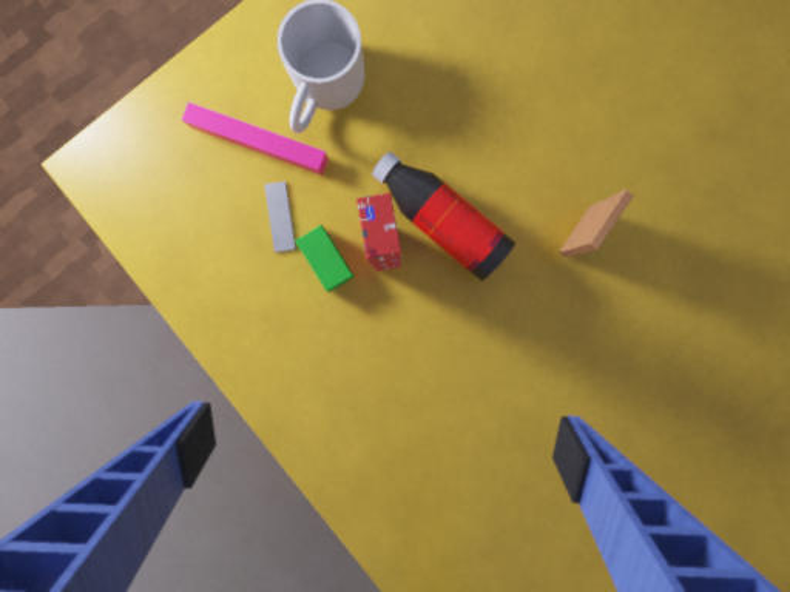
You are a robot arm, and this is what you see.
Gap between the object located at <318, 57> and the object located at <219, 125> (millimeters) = 8
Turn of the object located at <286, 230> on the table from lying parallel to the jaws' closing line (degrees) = 79
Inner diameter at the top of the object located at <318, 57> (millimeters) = 72
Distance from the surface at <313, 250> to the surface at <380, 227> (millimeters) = 146
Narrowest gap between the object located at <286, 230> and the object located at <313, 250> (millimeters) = 6
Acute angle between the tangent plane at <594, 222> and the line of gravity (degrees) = 1
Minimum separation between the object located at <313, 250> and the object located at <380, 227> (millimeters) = 25
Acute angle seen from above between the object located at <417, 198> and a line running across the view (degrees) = 40
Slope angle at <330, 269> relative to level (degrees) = 0
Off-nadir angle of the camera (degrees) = 1
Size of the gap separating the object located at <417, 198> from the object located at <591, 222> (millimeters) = 55
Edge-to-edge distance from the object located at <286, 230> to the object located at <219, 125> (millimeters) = 20
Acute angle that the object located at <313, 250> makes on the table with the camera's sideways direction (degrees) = 58
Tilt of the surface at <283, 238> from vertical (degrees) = 90
